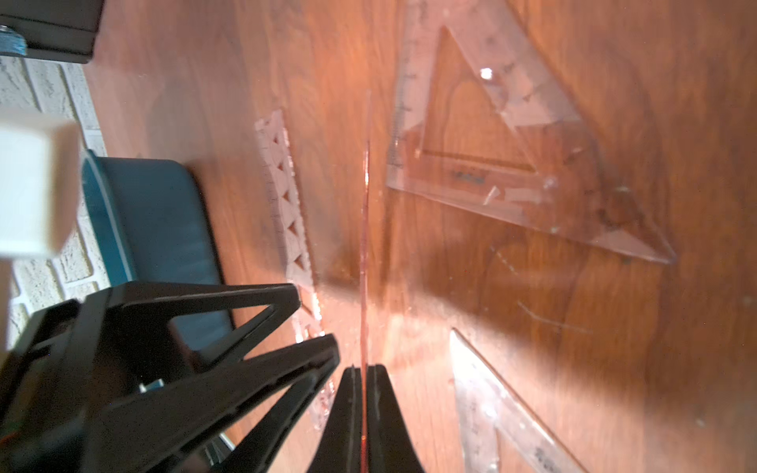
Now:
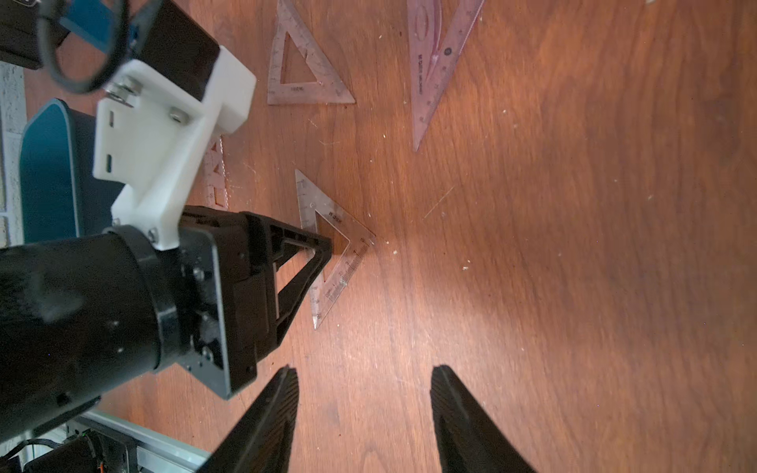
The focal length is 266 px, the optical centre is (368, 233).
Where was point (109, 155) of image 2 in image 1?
moved
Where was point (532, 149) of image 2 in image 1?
out of view
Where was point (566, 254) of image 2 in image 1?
out of view
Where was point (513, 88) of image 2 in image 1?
out of view
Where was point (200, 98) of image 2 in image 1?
moved
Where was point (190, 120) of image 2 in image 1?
moved
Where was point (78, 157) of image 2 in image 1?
[128, 234]
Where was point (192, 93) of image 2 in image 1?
moved
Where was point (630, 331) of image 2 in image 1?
out of view
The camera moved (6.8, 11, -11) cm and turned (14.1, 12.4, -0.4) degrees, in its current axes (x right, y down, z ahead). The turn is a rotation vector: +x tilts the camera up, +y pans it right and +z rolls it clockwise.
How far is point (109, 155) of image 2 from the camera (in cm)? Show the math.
In image 1: it moved, so can't triangulate
Depth: about 10.4 cm
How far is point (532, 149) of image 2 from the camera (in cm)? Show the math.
In image 1: out of view, so can't triangulate
Depth: about 14.0 cm
